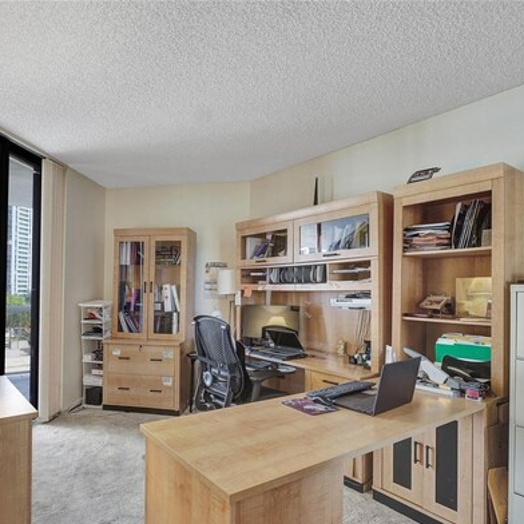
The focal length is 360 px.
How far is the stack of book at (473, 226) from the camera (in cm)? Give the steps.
Opposite edges: (473, 199), (472, 247)
Actual size ~ 27.5 cm
Size in pixels = sqrt((473 - 472)**2 + (247 - 199)**2) = 48 px
Distance from the camera = focal length * actual size / size in pixels = 360 * 27.5 / 48 = 206.2 cm
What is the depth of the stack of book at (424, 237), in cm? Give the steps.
Opposite edges: (402, 238), (451, 235)
Actual size ~ 30.3 cm
Size in pixels = sqrt((451 - 402)**2 + (238 - 235)**2) = 49 px
Distance from the camera = focal length * actual size / size in pixels = 360 * 30.3 / 49 = 222.6 cm
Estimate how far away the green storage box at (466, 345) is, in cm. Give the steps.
Opposite edges: (434, 348), (491, 347)
Actual size ~ 33.1 cm
Size in pixels = sqrt((491 - 434)**2 + (348 - 347)**2) = 57 px
Distance from the camera = focal length * actual size / size in pixels = 360 * 33.1 / 57 = 209.1 cm
